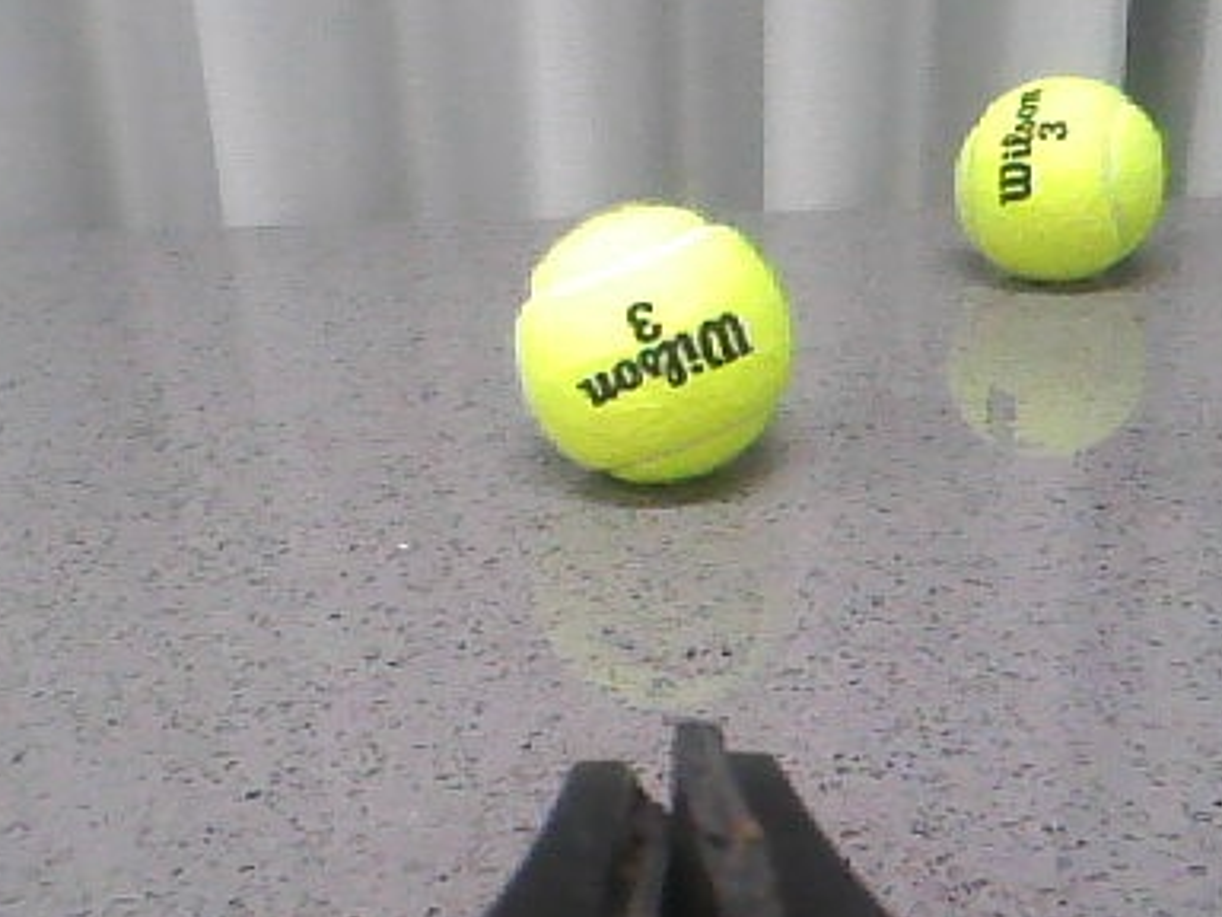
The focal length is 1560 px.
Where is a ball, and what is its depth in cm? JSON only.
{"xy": [1061, 163], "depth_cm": 49.6}
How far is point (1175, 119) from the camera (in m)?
0.647
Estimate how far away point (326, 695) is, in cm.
29.9
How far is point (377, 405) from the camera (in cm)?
44.8
